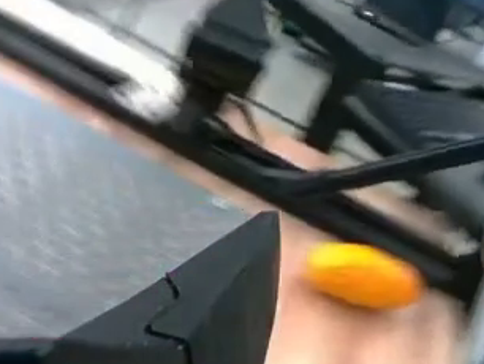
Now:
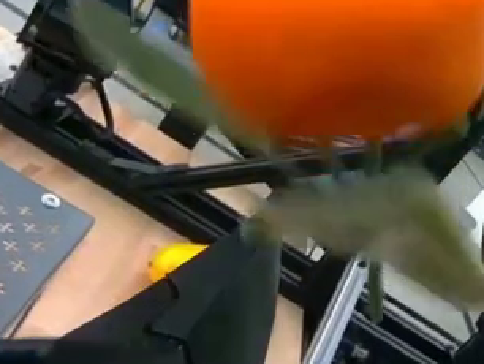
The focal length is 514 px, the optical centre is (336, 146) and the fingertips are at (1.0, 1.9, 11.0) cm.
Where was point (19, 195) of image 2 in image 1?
[190, 201]
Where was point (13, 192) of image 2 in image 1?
[183, 199]
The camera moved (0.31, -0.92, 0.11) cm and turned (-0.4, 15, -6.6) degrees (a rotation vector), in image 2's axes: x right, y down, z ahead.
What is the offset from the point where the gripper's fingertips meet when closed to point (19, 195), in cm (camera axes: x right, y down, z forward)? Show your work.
Match in image 1: (190, 201)
Lens distortion: small
With the camera's turn undone = (190, 201) rotated by (0.4, -15, 6.6) degrees = (23, 176)
Shift in y = 176 - 195 = -19 px
Pixels from centre = 176 - 146 = 30 px
Depth = (focal length · move down - pixels from centre · move ahead) / shift = (514 · (-0.92) - 30 · 0.11) / (-19) = (-472.88 - 3.3) / (-19) = -476.18 / (-19) = 25.1 cm
Right of the camera ≈ -15.7 cm
Down from the camera ≈ 2.4 cm
From the fingertips = (right, down, depth) - fingertips = (-15.7, 2.4, 25.1) - (1.0, 1.9, 11.0) = (-16.7, 0.5, 14.1) cm
Would closing now pinch that exact spot? no
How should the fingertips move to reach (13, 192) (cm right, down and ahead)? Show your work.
Match in image 1: (183, 199)
Lens distortion: small
With the camera's turn undone = (183, 199) rotated by (0.4, -15, 6.6) degrees = (15, 173)
Shift in y = 173 - 192 = -19 px
Pixels from centre = 173 - 146 = 27 px
Depth = (focal length · move down - pixels from centre · move ahead) / shift = (514 · (-0.92) - 27 · 0.11) / (-19) = (-472.88 - 2.97) / (-19) = -475.85 / (-19) = 25.0 cm
Right of the camera ≈ -15.9 cm
Down from the camera ≈ 2.3 cm
From the fingertips = (right, down, depth) - fingertips = (-15.9, 2.3, 25.0) - (1.0, 1.9, 11.0) = (-16.9, 0.4, 14.0) cm
Would closing now pinch that exact spot? no
